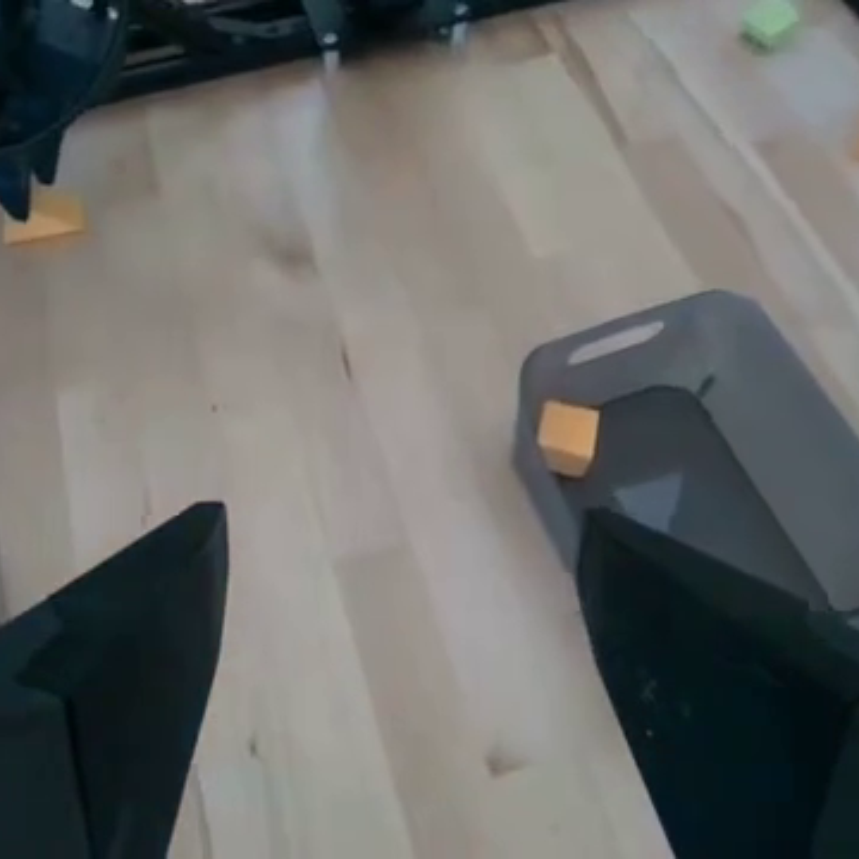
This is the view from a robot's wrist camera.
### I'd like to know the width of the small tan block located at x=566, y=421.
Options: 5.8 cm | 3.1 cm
3.1 cm

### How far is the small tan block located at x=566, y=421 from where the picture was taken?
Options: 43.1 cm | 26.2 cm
43.1 cm

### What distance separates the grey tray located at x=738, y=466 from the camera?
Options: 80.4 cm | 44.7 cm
44.7 cm

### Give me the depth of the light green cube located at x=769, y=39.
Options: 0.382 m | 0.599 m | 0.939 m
0.599 m

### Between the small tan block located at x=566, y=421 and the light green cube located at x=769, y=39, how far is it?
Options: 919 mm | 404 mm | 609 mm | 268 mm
404 mm

